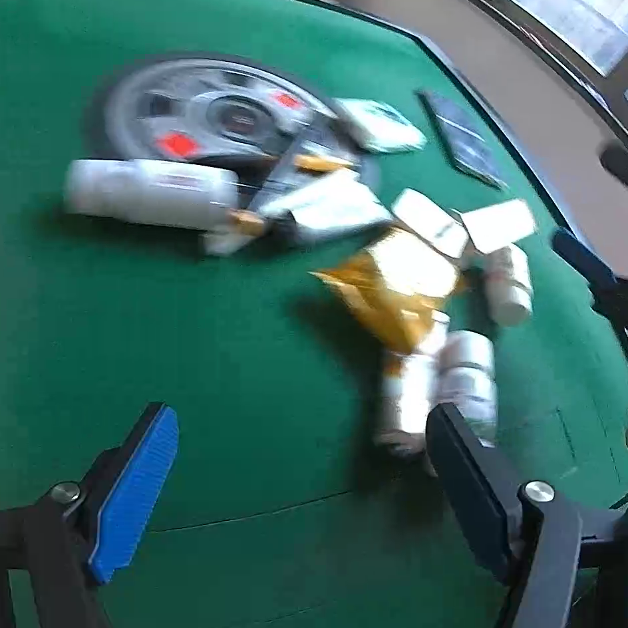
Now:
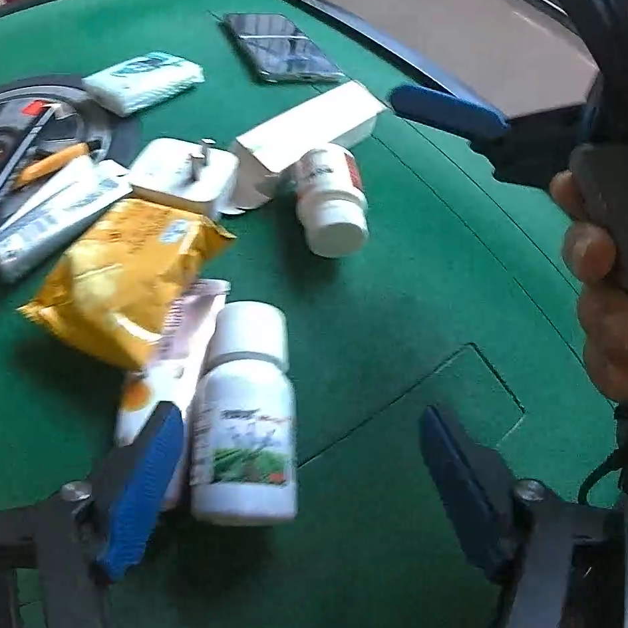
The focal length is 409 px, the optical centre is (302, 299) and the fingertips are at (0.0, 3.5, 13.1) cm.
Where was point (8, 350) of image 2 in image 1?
[286, 297]
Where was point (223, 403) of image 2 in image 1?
[468, 391]
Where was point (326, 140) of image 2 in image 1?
[511, 241]
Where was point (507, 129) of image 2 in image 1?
[616, 285]
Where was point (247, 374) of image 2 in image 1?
[479, 378]
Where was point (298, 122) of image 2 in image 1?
[495, 220]
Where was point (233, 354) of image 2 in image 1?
[471, 364]
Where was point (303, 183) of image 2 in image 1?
[496, 267]
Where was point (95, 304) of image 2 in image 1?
[393, 298]
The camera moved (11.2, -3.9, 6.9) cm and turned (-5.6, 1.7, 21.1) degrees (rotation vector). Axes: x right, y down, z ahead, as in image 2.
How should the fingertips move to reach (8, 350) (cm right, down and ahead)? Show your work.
In image 1: (286, 297)
Lens distortion: too large to triangulate
Depth ≈ 14.8 cm
Right of the camera ≈ -13.2 cm
Down from the camera ≈ 2.3 cm
From the fingertips = (right, down, depth) − fingertips = (-13.2, 2.3, 14.8) − (0.0, 3.5, 13.1) = (-13.2, -1.2, 1.7) cm
Between the fingers? no
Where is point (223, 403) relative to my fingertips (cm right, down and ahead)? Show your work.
In image 1: (468, 391)
Lens distortion: too large to triangulate
Depth ≈ 12.8 cm
Right of the camera ≈ -2.6 cm
Down from the camera ≈ 3.4 cm
From the fingertips = (right, down, depth) − fingertips = (-2.6, 3.4, 12.8) − (0.0, 3.5, 13.1) = (-2.6, -0.1, -0.3) cm
Between the fingers? maybe
